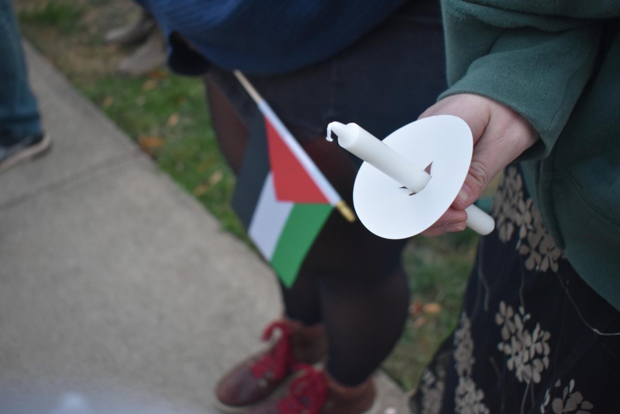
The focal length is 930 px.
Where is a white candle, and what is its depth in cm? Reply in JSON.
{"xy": [397, 167], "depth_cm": 61.3}
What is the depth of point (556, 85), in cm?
65.4
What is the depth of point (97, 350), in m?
1.29
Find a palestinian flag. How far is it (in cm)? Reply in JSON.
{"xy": [281, 193], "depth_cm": 94.4}
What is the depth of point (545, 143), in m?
0.65
